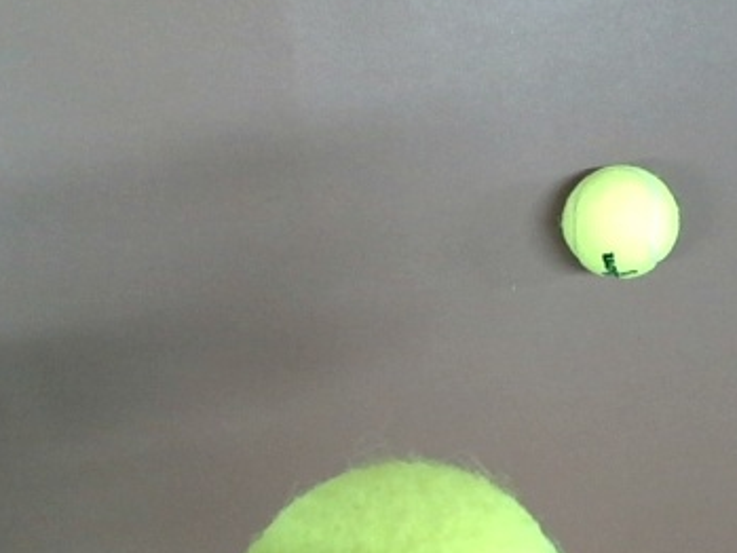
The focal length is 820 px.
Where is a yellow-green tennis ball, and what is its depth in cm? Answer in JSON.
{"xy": [624, 218], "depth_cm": 46.6}
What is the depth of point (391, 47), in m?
0.482
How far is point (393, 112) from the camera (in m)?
0.492
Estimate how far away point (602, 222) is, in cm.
46.8
